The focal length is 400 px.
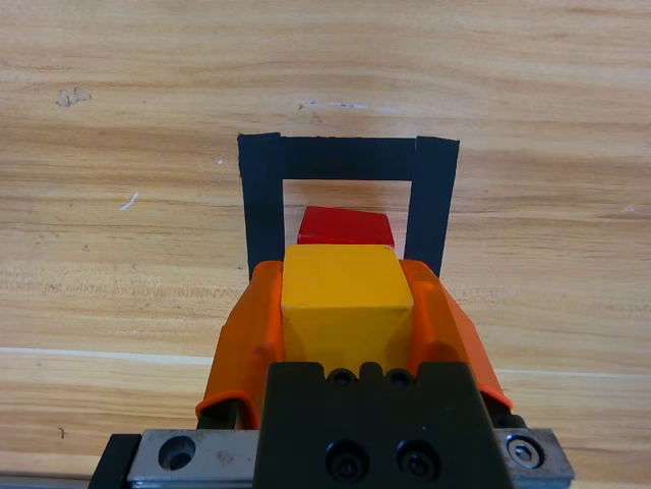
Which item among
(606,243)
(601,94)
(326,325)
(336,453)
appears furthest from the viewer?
(606,243)

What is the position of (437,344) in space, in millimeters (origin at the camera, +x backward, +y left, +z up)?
(-102, -29, -24)

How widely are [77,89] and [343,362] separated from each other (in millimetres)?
171

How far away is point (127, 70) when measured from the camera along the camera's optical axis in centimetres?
17.7

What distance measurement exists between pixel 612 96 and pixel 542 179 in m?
0.043

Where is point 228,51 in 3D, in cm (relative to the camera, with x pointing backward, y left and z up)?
(-17.2, 4.2, 8.7)

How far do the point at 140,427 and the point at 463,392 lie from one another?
259 millimetres

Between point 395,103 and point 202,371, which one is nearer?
point 395,103

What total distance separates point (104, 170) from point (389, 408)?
0.186 m

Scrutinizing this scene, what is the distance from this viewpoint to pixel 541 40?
16.4cm

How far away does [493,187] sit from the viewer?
7.50 inches

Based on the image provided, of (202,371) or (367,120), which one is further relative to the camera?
(202,371)

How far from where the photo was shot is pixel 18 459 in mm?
285

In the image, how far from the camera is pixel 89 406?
26.1 cm

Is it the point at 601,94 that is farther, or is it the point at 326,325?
the point at 601,94

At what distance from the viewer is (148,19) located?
16.8cm

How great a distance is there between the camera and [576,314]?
8.52 inches

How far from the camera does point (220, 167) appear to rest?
0.193 metres

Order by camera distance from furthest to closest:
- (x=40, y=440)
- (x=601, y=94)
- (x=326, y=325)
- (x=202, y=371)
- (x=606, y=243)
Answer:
(x=40, y=440) → (x=202, y=371) → (x=606, y=243) → (x=601, y=94) → (x=326, y=325)

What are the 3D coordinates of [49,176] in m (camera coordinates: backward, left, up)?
(-0.199, 0.139, 0.038)

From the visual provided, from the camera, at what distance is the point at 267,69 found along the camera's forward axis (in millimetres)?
174

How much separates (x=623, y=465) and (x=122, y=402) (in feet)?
1.086
